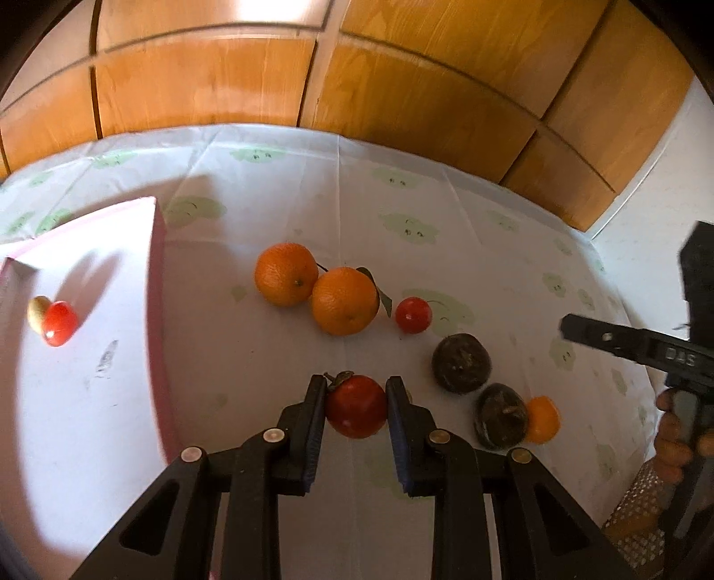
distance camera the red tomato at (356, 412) 100 mm
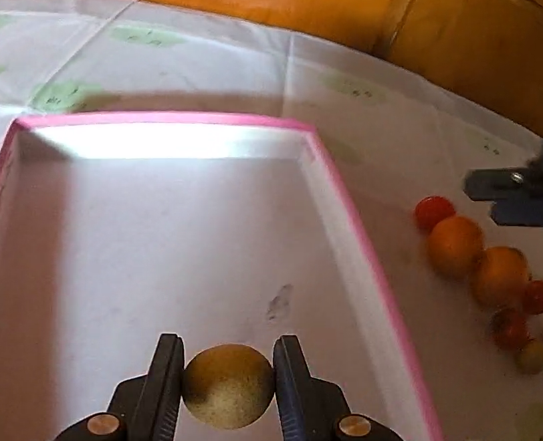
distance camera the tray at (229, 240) 219 mm
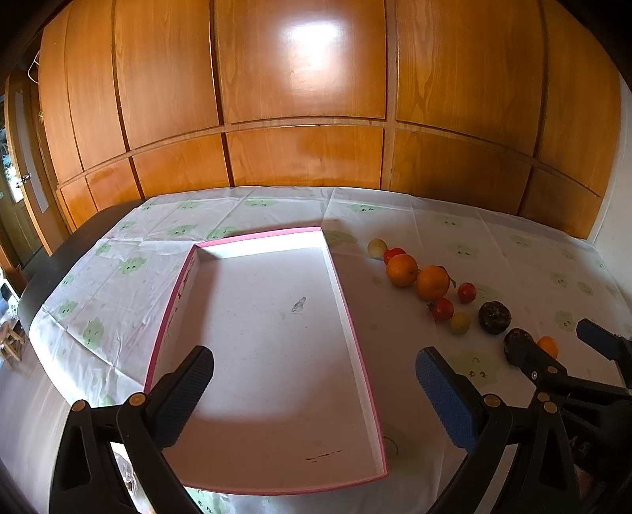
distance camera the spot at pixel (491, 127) 346 mm
